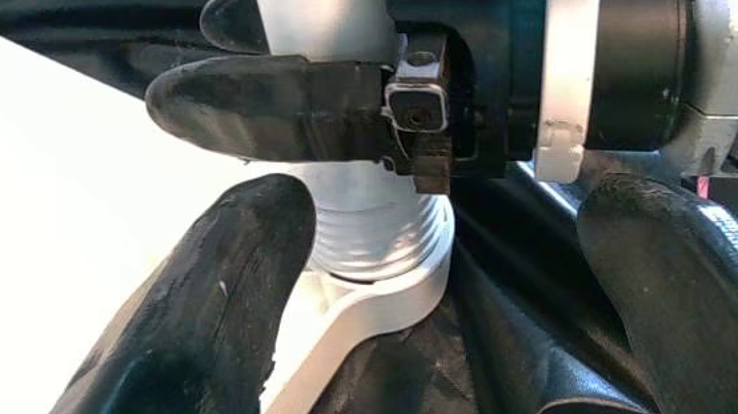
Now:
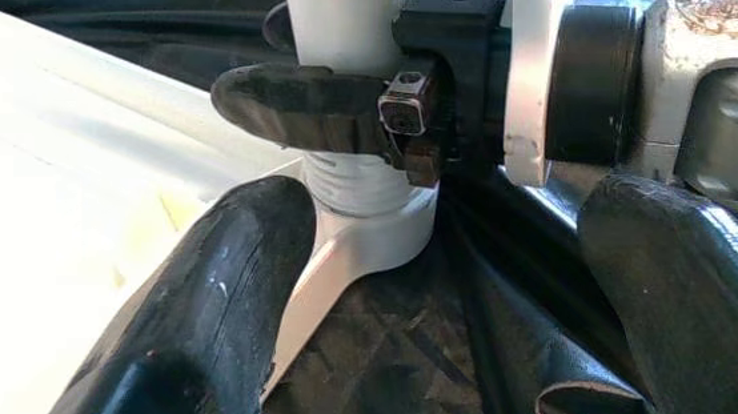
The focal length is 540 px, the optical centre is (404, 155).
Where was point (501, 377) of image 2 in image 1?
[498, 392]
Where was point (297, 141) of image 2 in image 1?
[270, 152]
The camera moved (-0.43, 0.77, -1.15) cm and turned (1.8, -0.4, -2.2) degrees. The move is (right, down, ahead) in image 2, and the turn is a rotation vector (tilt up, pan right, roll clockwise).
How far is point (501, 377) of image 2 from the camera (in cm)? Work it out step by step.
Match in image 1: (498, 392)
Lens distortion: small
With the camera's turn undone = (498, 392) rotated by (-1.8, 0.4, 2.2) degrees = (494, 416)
Disparity in y = 416 - 377 = 39 px
Pixels from centre = 416 - 155 = 261 px
Depth = (focal length * move down - pixels from centre * move ahead) / disparity = (540 * 0.77 - 261 * (-1.15)) / 39 = (415.8 - (-300.15)) / 39 = 715.95 / 39 = 18.4 cm
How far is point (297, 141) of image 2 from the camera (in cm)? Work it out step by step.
Match in image 1: (270, 152)
Lens distortion: small
With the camera's turn undone = (270, 152) rotated by (-1.8, 0.4, 2.2) degrees = (274, 164)
Disparity in x = 274 - 297 = -23 px
Pixels from centre = 274 - 404 = -130 px
Depth = (focal length * move right - pixels from centre * move ahead) / disparity = (540 * (-0.43) - (-130) * (-1.15)) / (-23) = (-232.2 - 149.5) / (-23) = -381.7 / (-23) = 16.6 cm
